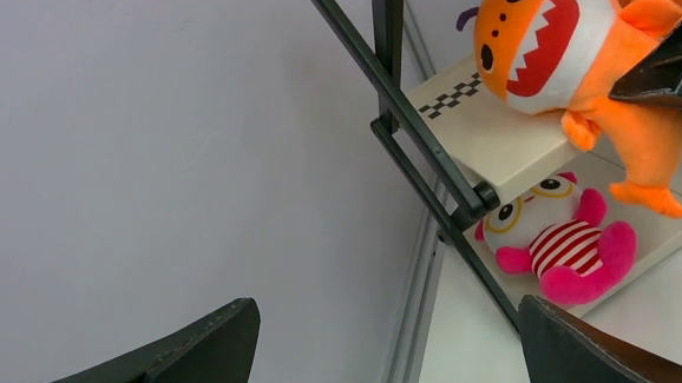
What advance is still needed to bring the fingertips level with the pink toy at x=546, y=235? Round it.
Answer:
0.25 meters
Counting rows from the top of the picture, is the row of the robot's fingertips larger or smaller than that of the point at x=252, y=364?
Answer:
Smaller
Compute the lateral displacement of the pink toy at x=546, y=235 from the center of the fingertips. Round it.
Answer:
Right 0.17 meters
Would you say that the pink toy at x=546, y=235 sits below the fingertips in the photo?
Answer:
No
